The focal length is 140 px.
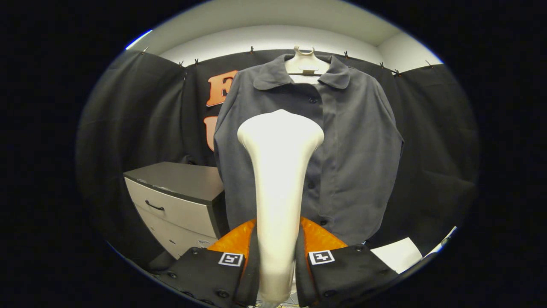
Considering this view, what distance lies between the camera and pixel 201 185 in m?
0.39

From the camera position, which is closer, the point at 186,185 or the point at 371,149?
the point at 371,149

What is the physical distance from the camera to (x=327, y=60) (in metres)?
0.28

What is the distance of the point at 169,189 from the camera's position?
1.055 ft

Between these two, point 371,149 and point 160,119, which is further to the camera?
point 160,119

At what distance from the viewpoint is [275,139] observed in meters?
0.12

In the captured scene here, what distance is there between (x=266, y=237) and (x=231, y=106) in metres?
0.32

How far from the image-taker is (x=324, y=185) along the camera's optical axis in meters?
0.28

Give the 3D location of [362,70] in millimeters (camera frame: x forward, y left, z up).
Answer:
(749, -708, 845)

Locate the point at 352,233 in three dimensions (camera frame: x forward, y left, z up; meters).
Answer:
(0.269, -0.192, -0.216)

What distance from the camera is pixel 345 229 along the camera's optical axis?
274 millimetres

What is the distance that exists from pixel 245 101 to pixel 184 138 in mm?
1115

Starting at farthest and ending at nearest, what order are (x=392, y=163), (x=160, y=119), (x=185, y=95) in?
(x=185, y=95)
(x=160, y=119)
(x=392, y=163)

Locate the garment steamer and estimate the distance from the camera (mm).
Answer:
[278,179], 112 mm

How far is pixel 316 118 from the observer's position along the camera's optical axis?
0.893ft

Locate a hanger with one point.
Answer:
(304, 64)

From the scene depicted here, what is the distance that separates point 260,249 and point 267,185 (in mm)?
64

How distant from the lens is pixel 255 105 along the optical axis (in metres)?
0.30

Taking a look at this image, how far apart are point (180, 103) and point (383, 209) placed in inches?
63.36
